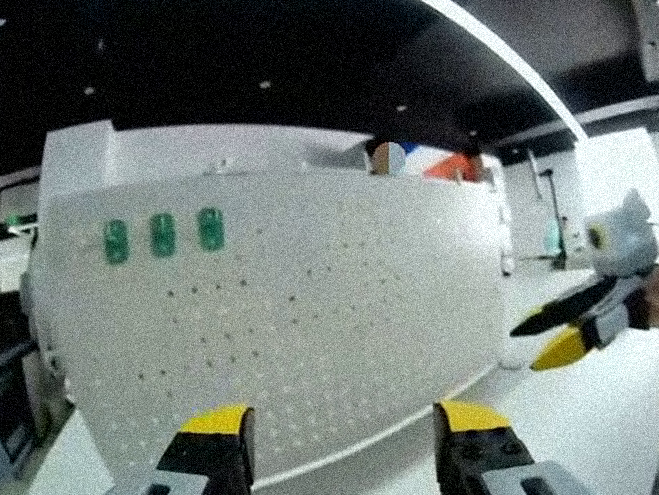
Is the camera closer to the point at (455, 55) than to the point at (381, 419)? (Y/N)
N.
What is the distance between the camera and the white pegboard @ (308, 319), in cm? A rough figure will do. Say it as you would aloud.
Thirty-three centimetres.
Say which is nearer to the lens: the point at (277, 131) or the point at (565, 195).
The point at (277, 131).
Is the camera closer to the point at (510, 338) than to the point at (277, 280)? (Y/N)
N.
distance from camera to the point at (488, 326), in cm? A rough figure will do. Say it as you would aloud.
Fifty centimetres.
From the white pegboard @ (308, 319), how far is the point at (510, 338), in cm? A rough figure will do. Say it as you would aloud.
Sixty centimetres.
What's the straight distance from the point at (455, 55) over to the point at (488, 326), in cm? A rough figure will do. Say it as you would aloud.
Two hundred eighty-three centimetres.
